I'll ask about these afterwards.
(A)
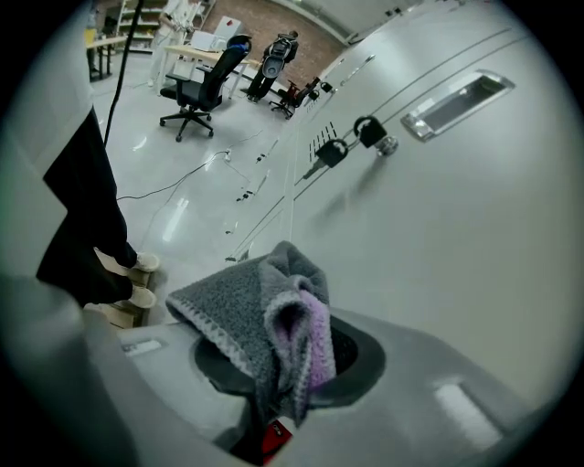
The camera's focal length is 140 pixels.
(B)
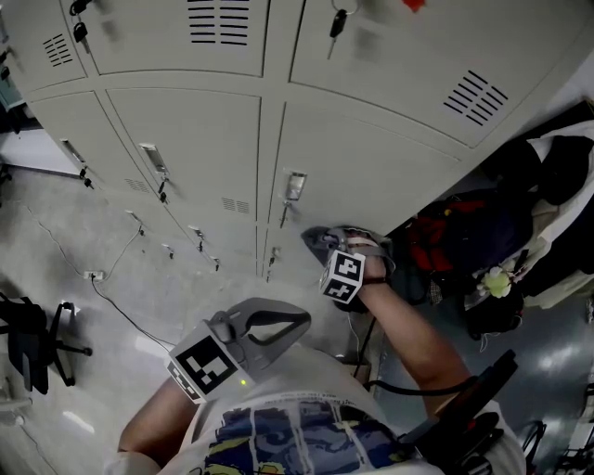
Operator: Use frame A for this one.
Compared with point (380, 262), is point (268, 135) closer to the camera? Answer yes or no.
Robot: No
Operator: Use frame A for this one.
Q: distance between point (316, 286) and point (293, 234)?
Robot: Around 8.4 cm
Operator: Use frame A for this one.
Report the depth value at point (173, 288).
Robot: Around 70.3 cm
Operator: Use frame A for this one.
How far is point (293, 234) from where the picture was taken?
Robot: Around 18.3 cm
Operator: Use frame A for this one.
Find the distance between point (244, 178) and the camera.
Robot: Around 136.4 cm
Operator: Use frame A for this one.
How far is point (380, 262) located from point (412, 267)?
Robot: Around 2.1 cm
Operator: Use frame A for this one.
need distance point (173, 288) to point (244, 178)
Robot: Around 118.5 cm
